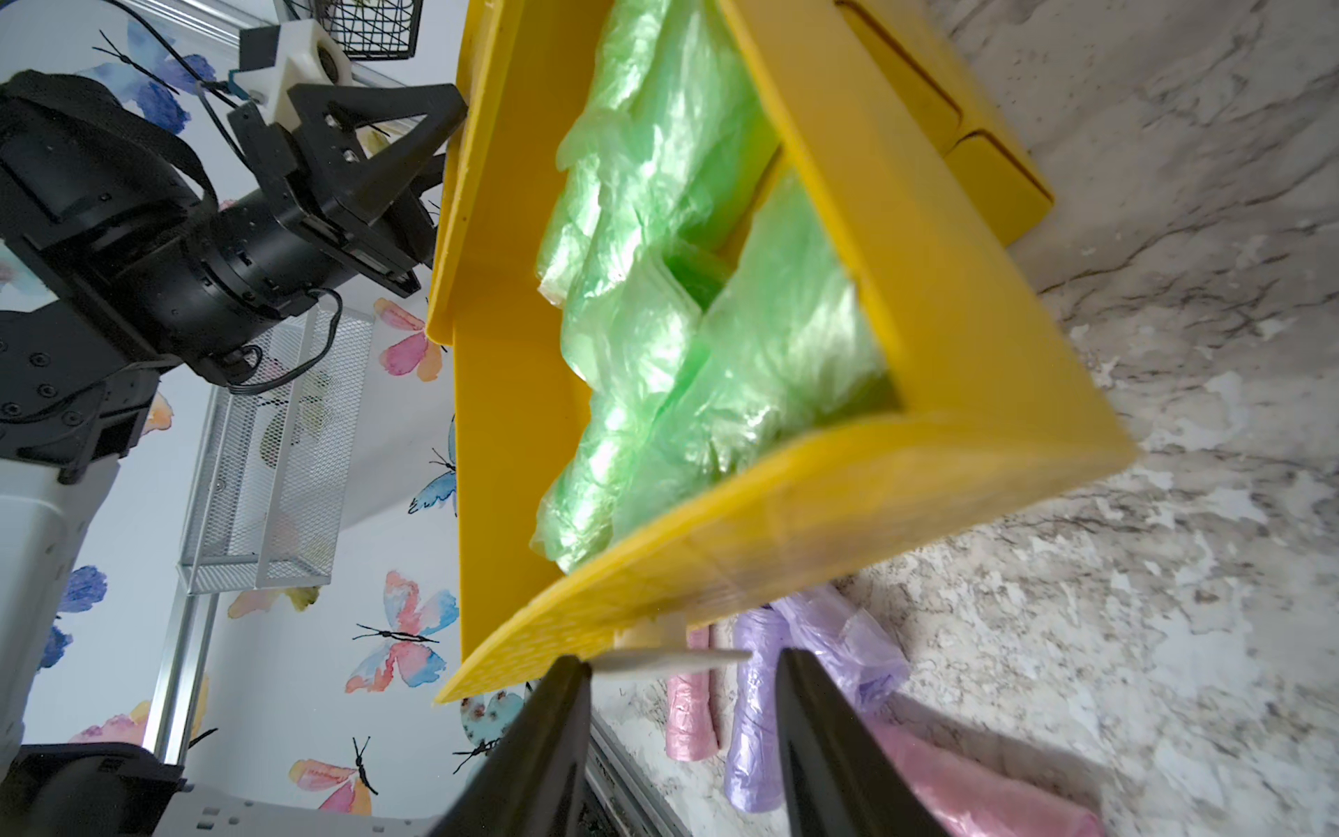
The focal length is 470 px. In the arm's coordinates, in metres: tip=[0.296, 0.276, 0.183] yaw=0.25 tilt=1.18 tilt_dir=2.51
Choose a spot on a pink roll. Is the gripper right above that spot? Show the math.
Pink roll: pixel (690, 734)
Spot straight below the gripper: (1051, 639)
Offset right in the picture ≈ -0.224 m
Offset up in the picture ≈ -0.073 m
Picture right, in the arm's axes = (cos(yaw), sin(yaw)) = (cos(0.25), sin(0.25)) = (0.969, 0.247)
Picture up, in the arm's axes = (-sin(yaw), cos(yaw)) = (-0.247, 0.969)
Move = offset right × picture right + offset up × picture up = -0.224 × (0.969, 0.247) + (-0.073) × (-0.247, 0.969) = (-0.199, -0.126) m
New position = tip + move = (0.296, 0.276) + (-0.199, -0.126) = (0.097, 0.150) m
Distance to move = √((-0.199)² + (-0.126)²) = 0.236 m
Lined up (within 0.02 m)? 0.236 ≥ 0.02, so no
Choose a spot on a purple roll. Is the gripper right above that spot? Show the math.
Purple roll: pixel (755, 792)
Spot straight below the gripper: (1051, 639)
Offset right in the picture ≈ -0.155 m
Offset up in the picture ≈ -0.086 m
Picture right, in the arm's axes = (cos(yaw), sin(yaw)) = (cos(0.25), sin(0.25)) = (0.969, 0.247)
Picture up, in the arm's axes = (-sin(yaw), cos(yaw)) = (-0.247, 0.969)
Move = offset right × picture right + offset up × picture up = -0.155 × (0.969, 0.247) + (-0.086) × (-0.247, 0.969) = (-0.129, -0.122) m
New position = tip + move = (0.296, 0.276) + (-0.129, -0.122) = (0.167, 0.154) m
Distance to move = √((-0.129)² + (-0.122)²) = 0.178 m
Lined up (within 0.02 m)? 0.178 ≥ 0.02, so no
